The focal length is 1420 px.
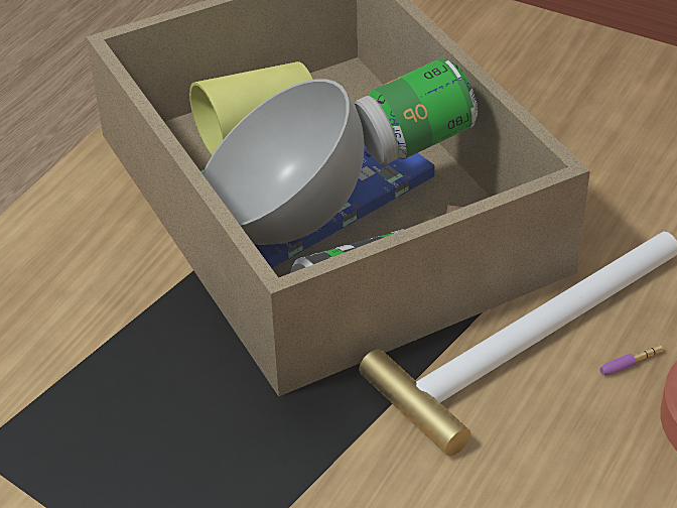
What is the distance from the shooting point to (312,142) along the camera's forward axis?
1331 millimetres

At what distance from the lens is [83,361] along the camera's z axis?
3.989 ft

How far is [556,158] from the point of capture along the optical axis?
121.7cm

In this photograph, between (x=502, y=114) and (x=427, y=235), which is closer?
(x=427, y=235)

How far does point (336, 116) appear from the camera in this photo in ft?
4.278

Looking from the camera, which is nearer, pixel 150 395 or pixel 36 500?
pixel 36 500

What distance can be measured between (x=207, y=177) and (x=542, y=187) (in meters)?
0.318

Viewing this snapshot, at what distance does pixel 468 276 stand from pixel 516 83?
1.167 feet

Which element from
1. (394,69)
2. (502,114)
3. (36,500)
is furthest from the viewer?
(394,69)

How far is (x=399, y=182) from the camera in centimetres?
135.1

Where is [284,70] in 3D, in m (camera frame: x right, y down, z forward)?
(-0.052, -0.179, 1.384)

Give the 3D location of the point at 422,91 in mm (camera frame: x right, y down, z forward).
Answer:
(74, -142, 1245)

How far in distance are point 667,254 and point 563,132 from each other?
212 mm

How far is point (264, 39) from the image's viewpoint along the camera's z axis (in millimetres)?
1450

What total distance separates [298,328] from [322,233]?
189 mm

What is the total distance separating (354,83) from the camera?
1493 millimetres

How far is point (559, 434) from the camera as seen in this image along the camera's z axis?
1146 mm
